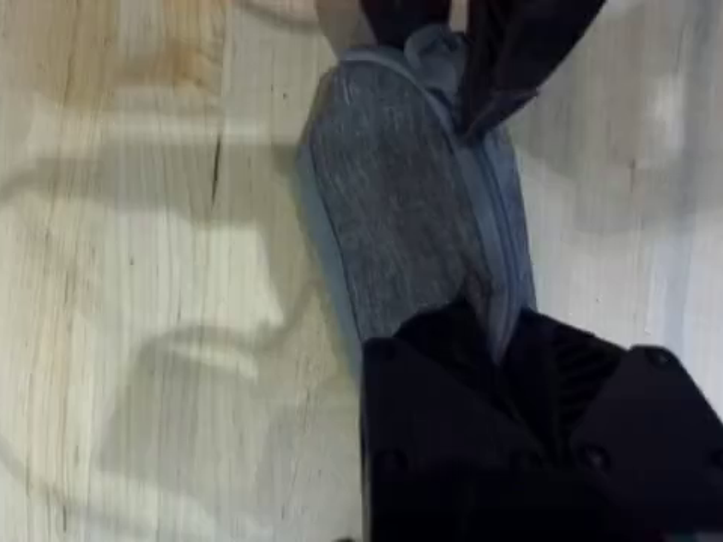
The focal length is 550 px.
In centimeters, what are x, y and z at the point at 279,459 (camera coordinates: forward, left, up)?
(26.2, 4.0, -9.1)

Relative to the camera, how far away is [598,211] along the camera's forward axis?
0.29 meters

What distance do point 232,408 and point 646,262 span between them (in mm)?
226

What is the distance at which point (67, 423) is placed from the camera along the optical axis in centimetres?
24.4

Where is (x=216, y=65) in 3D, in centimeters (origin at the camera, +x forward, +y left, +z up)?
(24.8, 6.6, 9.3)

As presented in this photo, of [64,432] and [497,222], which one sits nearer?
[497,222]

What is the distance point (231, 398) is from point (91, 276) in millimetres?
84

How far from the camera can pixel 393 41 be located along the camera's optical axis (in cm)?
21.6

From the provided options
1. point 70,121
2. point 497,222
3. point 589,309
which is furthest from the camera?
point 589,309

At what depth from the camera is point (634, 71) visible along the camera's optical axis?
28.7 cm

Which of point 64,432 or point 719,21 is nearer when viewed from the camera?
point 64,432

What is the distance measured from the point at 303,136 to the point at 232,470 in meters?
0.16

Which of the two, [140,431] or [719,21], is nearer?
[140,431]

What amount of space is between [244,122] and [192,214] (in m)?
0.05

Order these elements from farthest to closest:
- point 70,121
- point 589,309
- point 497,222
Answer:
point 589,309 → point 70,121 → point 497,222

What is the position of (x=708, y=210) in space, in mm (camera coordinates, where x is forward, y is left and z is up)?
(298, -186, 33)

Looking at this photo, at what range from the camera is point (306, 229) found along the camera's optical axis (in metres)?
0.26

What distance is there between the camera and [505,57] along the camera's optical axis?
13.2cm

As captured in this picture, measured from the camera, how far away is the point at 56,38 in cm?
23.6

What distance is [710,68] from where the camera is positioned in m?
0.29

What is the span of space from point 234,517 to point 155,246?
13.3 centimetres

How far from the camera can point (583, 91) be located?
28.2 centimetres

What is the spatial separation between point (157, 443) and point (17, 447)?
2.36 inches
